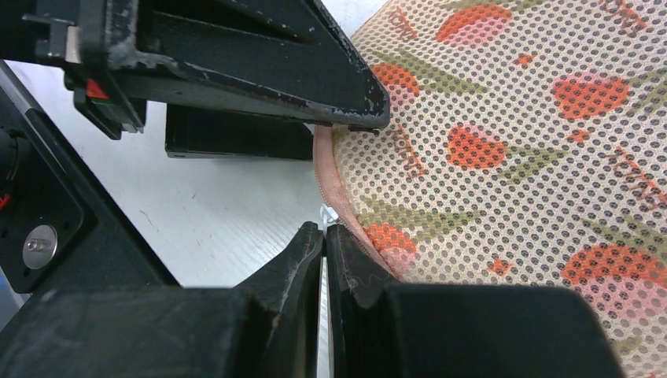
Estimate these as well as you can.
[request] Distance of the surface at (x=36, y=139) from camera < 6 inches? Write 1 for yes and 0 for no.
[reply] 0
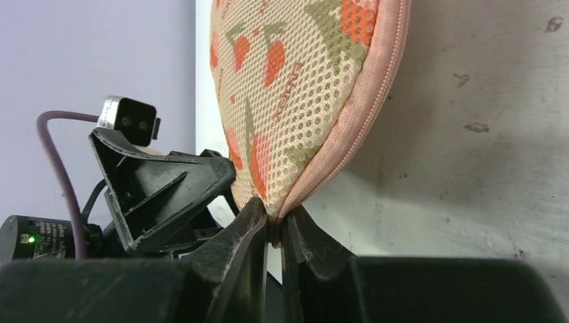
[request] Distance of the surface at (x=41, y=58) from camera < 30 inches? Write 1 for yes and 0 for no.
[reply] 1
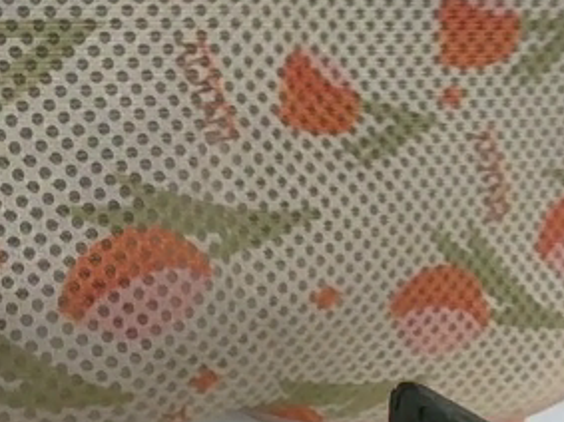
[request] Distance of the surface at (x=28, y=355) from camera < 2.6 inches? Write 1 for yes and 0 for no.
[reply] 0
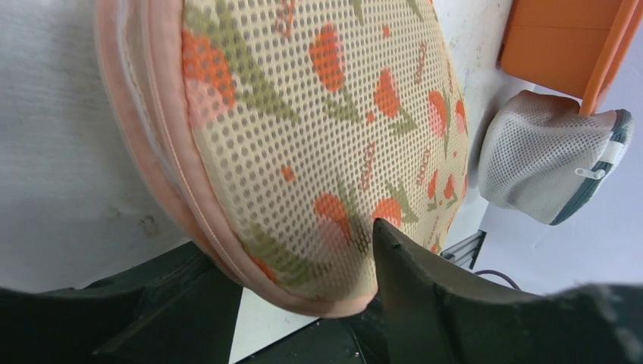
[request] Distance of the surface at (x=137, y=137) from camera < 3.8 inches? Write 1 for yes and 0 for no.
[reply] 1
